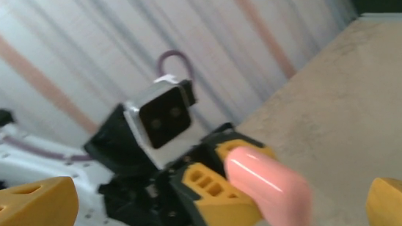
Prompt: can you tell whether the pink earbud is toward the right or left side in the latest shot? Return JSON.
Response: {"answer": "right"}

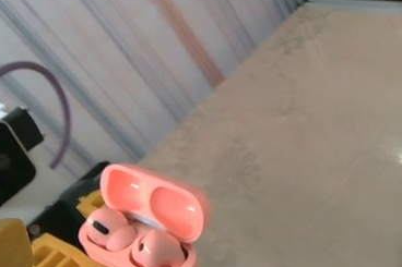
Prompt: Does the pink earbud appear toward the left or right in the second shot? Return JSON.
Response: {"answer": "left"}

